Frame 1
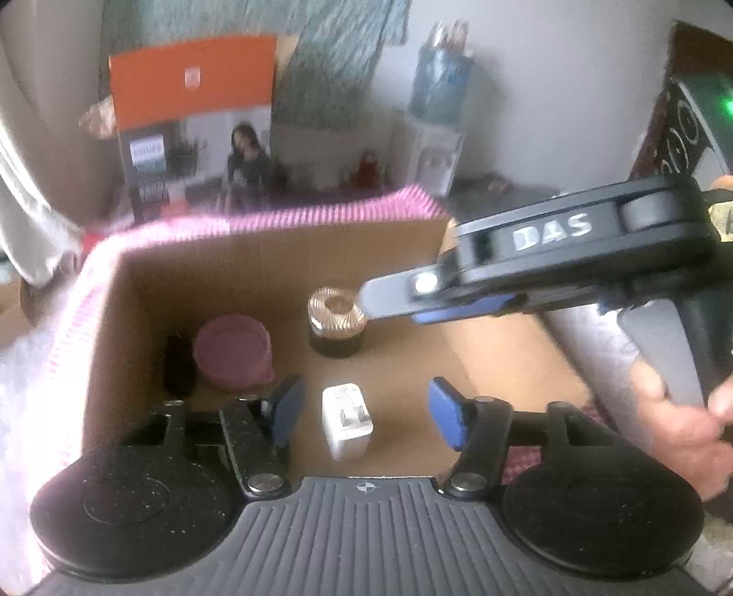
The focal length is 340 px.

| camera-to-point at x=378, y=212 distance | 50.9cm |
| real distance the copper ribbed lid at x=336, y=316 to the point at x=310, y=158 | 141.0cm |
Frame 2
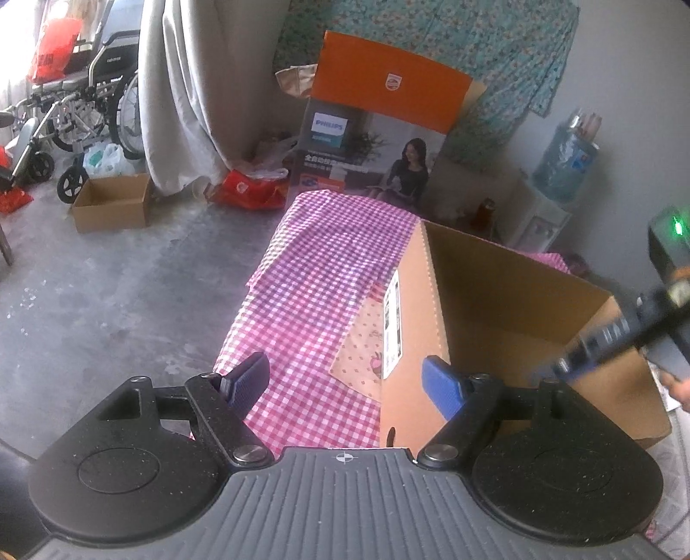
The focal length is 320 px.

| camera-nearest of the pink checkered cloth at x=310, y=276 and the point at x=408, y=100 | the pink checkered cloth at x=310, y=276 |
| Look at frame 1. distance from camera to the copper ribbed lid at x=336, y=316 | 30.2cm |
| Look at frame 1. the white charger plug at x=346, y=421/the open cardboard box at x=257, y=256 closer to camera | the white charger plug |
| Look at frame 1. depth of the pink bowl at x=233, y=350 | 28.4cm |
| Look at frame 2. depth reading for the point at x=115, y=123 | 98.3cm |
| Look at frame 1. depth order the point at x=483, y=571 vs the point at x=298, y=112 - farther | the point at x=298, y=112 |
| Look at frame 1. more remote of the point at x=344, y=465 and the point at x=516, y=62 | the point at x=516, y=62 |
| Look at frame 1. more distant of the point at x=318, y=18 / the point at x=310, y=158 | the point at x=310, y=158 |
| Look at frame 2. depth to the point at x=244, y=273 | 96.1cm |
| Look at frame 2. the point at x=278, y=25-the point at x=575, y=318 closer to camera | the point at x=575, y=318 |
